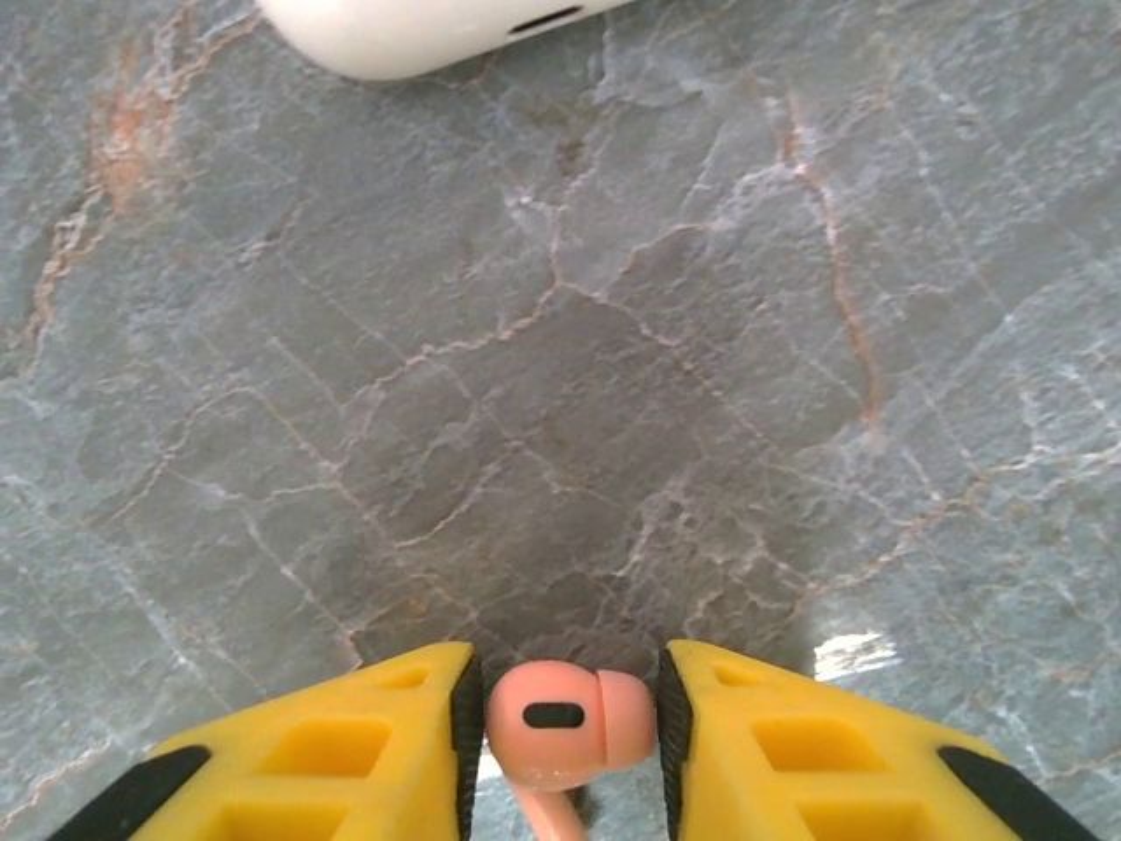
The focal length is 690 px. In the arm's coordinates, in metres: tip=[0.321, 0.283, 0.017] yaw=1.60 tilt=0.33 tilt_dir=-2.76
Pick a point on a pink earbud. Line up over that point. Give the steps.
Pink earbud: at (570, 719)
Going straight down, the gripper lands at: (570, 672)
Offset right in the picture ≈ 0.001 m
Offset up in the picture ≈ -0.001 m
Picture right, in the arm's axes = (cos(yaw), sin(yaw)) = (cos(1.60), sin(1.60)) = (-0.029, 1.000)
Picture up, in the arm's axes = (-sin(yaw), cos(yaw)) = (-1.000, -0.029)
Move = offset right · picture right + offset up · picture up = 0.001 · (-0.029, 1.000) + (-0.001) · (-1.000, -0.029) = (0.001, 0.001) m
New position = tip + move = (0.321, 0.283) + (0.001, 0.001) = (0.322, 0.284) m
Length of the move = √(0.001² + 0.001²) = 0.001 m
Lined up before moving (within 0.02 m)? 0.001 < 0.02, so yes
